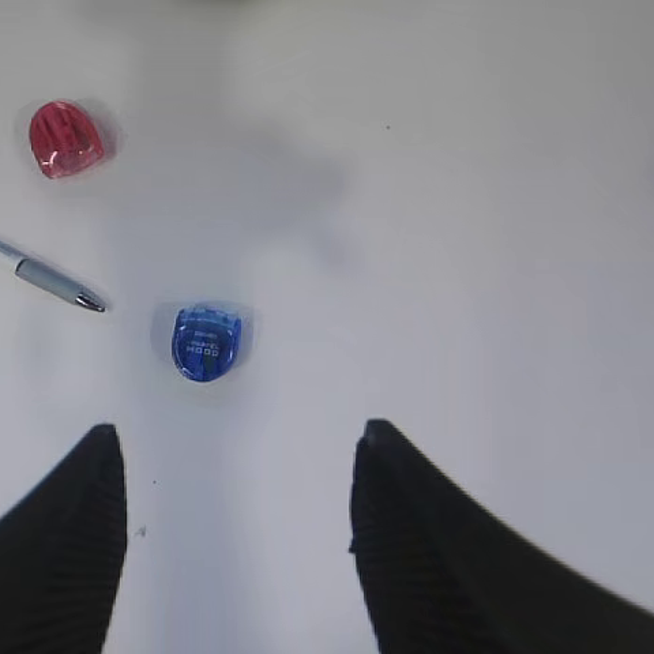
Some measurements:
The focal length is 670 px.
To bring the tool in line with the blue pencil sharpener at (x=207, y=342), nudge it left.
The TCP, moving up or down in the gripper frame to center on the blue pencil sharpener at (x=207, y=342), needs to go 10.1 cm down.
